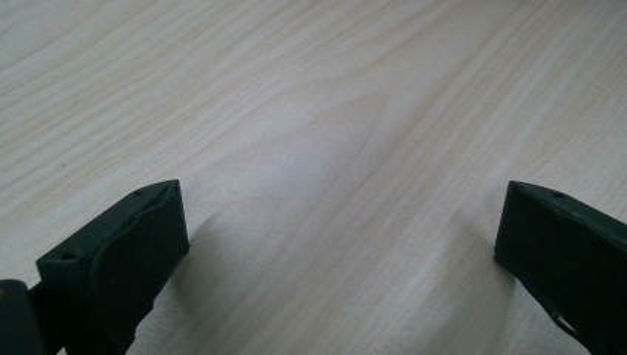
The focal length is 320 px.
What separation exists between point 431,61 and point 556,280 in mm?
93

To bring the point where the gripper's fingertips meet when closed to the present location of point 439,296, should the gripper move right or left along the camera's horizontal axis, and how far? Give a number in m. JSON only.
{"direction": "right", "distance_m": 0.026}

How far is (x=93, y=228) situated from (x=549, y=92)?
0.15 meters

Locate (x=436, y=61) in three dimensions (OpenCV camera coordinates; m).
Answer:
(0.050, -0.047, 0.129)

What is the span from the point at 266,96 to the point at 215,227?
2.06 inches

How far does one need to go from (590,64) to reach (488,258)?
9.7cm

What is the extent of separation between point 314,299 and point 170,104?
0.285ft

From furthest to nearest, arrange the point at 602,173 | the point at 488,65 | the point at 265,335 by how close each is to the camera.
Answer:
the point at 488,65 > the point at 602,173 > the point at 265,335

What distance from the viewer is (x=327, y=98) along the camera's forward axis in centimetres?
12.1

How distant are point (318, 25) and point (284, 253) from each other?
9.8cm

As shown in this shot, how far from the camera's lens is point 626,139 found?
0.369 ft

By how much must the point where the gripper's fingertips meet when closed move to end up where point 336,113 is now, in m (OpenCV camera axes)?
(-0.001, -0.031, 0.004)

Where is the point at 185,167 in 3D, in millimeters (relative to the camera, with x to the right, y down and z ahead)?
(-43, -3, 108)

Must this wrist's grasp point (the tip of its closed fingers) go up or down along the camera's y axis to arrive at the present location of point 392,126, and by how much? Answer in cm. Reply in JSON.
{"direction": "up", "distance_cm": 2.6}

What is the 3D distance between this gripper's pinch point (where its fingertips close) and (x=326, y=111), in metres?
0.03

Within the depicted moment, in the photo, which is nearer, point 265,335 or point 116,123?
point 265,335

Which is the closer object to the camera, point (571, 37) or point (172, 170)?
point (172, 170)

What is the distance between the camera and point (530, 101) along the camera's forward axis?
0.12 meters

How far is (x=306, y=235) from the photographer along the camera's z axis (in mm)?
98

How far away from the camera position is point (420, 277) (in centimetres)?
9.2

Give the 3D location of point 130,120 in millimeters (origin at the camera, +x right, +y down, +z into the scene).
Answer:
(-67, -21, 116)

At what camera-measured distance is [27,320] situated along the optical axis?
47 mm

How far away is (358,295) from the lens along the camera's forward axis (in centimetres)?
9.0

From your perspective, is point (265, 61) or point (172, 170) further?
point (265, 61)

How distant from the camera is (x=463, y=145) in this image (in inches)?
4.39

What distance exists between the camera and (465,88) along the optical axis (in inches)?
4.84

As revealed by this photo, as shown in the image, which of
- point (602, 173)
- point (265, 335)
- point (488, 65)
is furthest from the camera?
point (488, 65)
